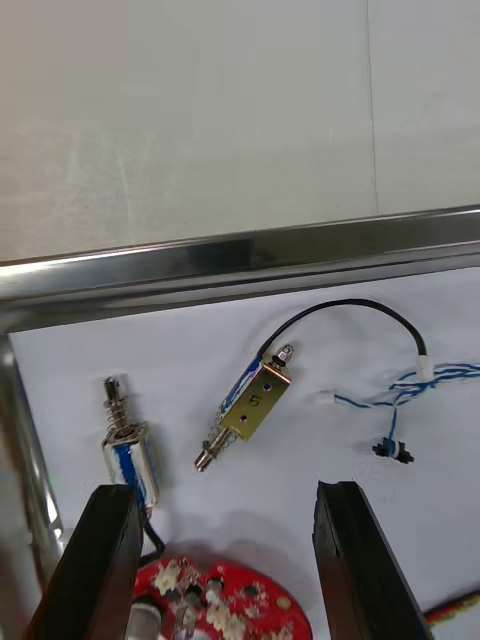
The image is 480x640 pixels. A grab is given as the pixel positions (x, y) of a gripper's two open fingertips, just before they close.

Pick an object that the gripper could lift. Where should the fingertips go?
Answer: [[211, 373], [288, 423]]

